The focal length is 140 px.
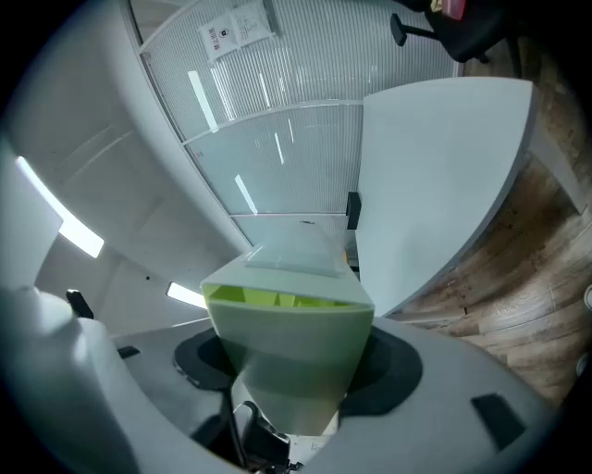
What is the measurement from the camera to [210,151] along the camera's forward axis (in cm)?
105.1

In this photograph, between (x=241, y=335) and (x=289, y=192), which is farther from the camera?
(x=289, y=192)

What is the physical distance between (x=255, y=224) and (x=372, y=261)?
1.620 metres

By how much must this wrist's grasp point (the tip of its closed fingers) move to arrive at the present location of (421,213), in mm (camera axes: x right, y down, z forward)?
(318, -121, 170)

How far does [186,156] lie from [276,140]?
97.2cm

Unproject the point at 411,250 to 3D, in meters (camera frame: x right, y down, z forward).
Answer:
(0.318, 0.027, 0.324)

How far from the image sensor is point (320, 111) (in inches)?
28.62

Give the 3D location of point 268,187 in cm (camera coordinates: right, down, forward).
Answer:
(-28.5, -54.2, 135.7)

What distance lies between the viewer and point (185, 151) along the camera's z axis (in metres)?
1.018

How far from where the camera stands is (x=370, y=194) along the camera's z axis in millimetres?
723

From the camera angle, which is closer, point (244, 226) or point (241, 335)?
point (241, 335)

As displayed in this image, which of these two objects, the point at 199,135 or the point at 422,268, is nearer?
the point at 422,268

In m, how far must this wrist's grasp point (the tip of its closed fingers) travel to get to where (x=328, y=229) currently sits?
1.699

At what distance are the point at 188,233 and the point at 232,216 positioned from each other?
3.811 ft

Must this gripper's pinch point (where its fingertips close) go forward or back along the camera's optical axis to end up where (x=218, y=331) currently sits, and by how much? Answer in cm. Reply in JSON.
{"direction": "back", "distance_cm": 4.1}

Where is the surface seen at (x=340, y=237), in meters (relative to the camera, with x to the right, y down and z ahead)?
(0.598, -0.041, 1.835)

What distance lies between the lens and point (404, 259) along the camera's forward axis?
0.356 metres

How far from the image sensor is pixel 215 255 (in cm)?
287.2

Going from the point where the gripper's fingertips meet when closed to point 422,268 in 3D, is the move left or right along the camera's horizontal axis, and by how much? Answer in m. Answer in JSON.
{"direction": "right", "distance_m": 0.310}

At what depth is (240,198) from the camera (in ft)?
5.050

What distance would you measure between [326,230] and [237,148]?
1353mm

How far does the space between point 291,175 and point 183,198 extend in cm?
161.2

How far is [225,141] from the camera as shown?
3.175 feet

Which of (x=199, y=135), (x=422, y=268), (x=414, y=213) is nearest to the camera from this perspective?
(x=422, y=268)

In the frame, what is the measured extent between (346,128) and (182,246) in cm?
285.9

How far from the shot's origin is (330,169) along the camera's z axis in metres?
1.091

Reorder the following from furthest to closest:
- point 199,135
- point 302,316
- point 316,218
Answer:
point 316,218 → point 199,135 → point 302,316
